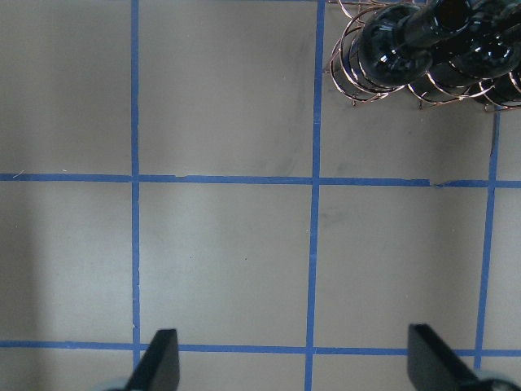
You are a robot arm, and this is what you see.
<question>Need depth of the bottle at <387, 56> from the camera. [cm] No need to be exact.</question>
<answer>About 33 centimeters</answer>
<question>Gripper needs to go left or right to reach the bottle at <387, 56>?</question>
<answer>Right</answer>
<question>From the gripper's perspective, how far above or below its aim is the bottle at <387, 56>? [cm] No need to be exact.</question>
<answer>16 centimeters up</answer>
